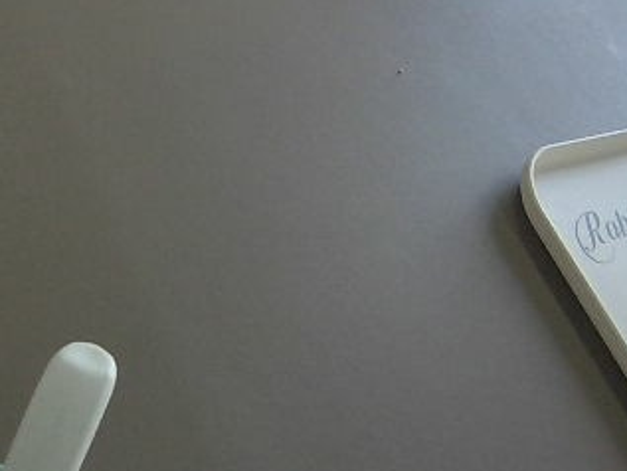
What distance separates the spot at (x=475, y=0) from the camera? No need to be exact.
0.54 meters.
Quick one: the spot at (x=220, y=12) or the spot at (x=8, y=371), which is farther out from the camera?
The spot at (x=220, y=12).
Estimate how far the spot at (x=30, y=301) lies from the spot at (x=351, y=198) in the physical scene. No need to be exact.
0.15 meters.
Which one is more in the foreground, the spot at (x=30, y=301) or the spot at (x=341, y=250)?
The spot at (x=30, y=301).
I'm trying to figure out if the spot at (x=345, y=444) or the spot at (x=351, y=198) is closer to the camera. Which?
The spot at (x=345, y=444).
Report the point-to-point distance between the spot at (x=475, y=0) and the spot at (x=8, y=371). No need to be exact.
0.36 meters.
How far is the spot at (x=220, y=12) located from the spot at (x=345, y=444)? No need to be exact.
0.20 meters.
